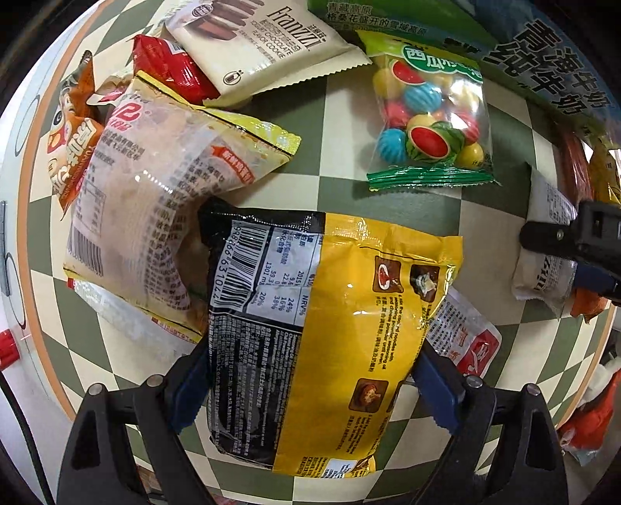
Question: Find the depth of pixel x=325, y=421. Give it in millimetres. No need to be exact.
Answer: 79

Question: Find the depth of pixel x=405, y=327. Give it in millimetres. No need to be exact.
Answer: 81

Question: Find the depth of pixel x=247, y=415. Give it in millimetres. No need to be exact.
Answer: 81

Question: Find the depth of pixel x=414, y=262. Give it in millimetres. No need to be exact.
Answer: 88

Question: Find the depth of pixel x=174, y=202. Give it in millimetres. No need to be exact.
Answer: 76

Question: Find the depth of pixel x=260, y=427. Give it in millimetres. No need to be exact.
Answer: 81

